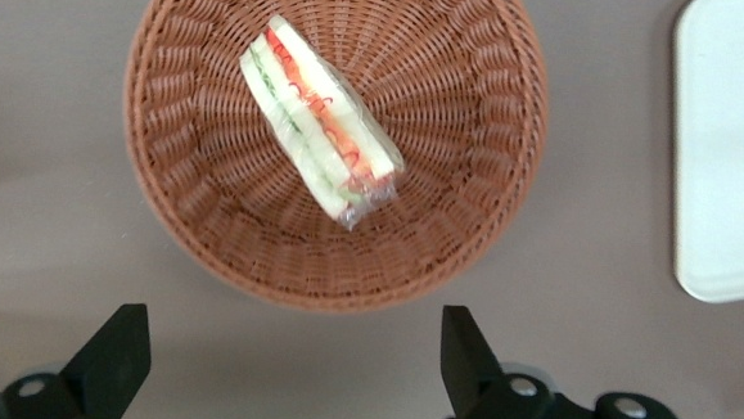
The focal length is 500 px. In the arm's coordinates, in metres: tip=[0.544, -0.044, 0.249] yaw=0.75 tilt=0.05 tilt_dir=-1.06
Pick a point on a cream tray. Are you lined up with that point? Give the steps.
Cream tray: at (712, 158)
Going straight down, the gripper lands at: (316, 198)
Gap right in the picture ≈ 0.319 m
Gap up in the picture ≈ -0.009 m, after correcting for the viewing angle (in raw pixels, the point is above the landing spot)
Picture right, in the arm's axes = (cos(yaw), sin(yaw)) = (cos(0.75), sin(0.75)) = (0.732, 0.682)
Picture up, in the arm's axes = (-sin(yaw), cos(yaw)) = (-0.682, 0.732)
Move = gap right × picture right + gap up × picture up = 0.319 × (0.732, 0.682) + (-0.009) × (-0.682, 0.732) = (0.240, 0.211) m
Target = tip + move = (0.544, -0.044) + (0.240, 0.211) = (0.784, 0.167) m
Length of the move = √(0.240² + 0.211²) = 0.320 m
Lined up (within 0.02 m)? 0.320 ≥ 0.02, so no
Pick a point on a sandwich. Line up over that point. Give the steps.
Sandwich: at (314, 120)
Going straight down, the gripper lands at: (316, 198)
Gap right in the picture ≈ -0.001 m
Gap up in the picture ≈ 0.041 m
Picture right, in the arm's axes = (cos(yaw), sin(yaw)) = (cos(0.75), sin(0.75)) = (0.732, 0.682)
Picture up, in the arm's axes = (-sin(yaw), cos(yaw)) = (-0.682, 0.732)
Move = gap right × picture right + gap up × picture up = -0.001 × (0.732, 0.682) + 0.041 × (-0.682, 0.732) = (-0.029, 0.029) m
Target = tip + move = (0.544, -0.044) + (-0.029, 0.029) = (0.515, -0.015) m
Length of the move = √((-0.029)² + 0.029²) = 0.041 m
Lined up before the move (within 0.02 m)? 0.041 ≥ 0.02, so no
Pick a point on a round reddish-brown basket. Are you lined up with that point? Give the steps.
Round reddish-brown basket: at (460, 30)
Going straight down, the gripper lands at: (316, 198)
Gap right in the picture ≈ 0.103 m
Gap up in the picture ≈ 0.095 m
Picture right, in the arm's axes = (cos(yaw), sin(yaw)) = (cos(0.75), sin(0.75)) = (0.732, 0.682)
Picture up, in the arm's axes = (-sin(yaw), cos(yaw)) = (-0.682, 0.732)
Move = gap right × picture right + gap up × picture up = 0.103 × (0.732, 0.682) + 0.095 × (-0.682, 0.732) = (0.011, 0.140) m
Target = tip + move = (0.544, -0.044) + (0.011, 0.140) = (0.555, 0.096) m
Length of the move = √(0.011² + 0.140²) = 0.140 m
Lined up (within 0.02 m)? 0.140 ≥ 0.02, so no
